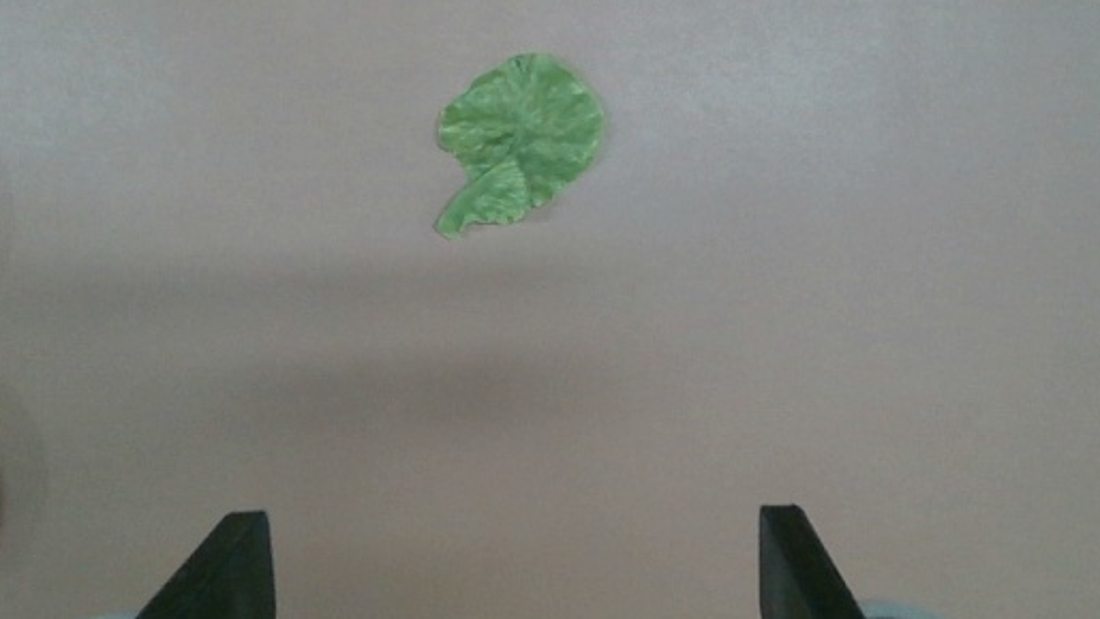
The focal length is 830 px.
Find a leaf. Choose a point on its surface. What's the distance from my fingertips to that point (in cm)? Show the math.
Where the fingertips would meet: pixel (517, 519), depth ~ 16.4 cm
Leaf: pixel (527, 127), depth ~ 60.0 cm
Ahead = object depth - fingertip depth = 60.0 - 16.4 = 43.6 cm
Right of the fingertips ~ -2.1 cm
Down from the fingertips ~ -12.5 cm
Total distance = sqrt(ahead**2 + right**2 + down**2) = sqrt(43.6**2 + (-2.1)**2 + (-12.5)**2) = 45.4 cm
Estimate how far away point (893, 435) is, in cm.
60.9
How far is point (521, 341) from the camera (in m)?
0.615
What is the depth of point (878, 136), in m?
0.593
